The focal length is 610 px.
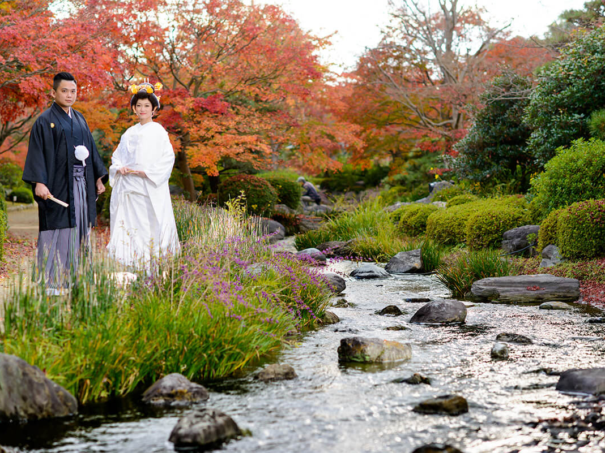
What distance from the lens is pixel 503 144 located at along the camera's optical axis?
45.1 ft

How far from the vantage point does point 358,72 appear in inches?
767

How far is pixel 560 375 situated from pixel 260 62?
11345mm

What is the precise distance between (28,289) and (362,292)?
5.17m

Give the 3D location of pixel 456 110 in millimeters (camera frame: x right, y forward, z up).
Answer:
(4787, 19176, 3616)

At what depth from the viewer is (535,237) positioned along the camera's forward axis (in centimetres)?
995

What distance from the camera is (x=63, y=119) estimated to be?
604 cm

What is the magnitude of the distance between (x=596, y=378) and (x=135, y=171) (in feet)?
15.9

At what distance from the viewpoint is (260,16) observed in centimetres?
1395

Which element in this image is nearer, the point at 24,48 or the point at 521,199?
the point at 24,48

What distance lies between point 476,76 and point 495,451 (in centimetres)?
1590

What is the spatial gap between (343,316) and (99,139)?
15679mm

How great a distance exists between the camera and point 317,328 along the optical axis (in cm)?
613

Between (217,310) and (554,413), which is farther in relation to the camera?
(217,310)

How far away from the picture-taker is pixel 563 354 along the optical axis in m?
4.97

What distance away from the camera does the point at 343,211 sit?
49.8ft

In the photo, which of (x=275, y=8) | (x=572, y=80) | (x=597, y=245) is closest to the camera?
(x=597, y=245)

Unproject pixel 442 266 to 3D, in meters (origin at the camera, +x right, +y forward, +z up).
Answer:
(2.27, 9.95, -0.64)

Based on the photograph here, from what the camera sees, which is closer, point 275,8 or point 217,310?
point 217,310

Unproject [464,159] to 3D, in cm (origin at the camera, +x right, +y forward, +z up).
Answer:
(380, 1448, 157)

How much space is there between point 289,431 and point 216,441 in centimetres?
41

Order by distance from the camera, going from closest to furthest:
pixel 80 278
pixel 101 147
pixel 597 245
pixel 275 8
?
pixel 80 278
pixel 597 245
pixel 275 8
pixel 101 147

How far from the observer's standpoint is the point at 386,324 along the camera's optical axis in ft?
20.6
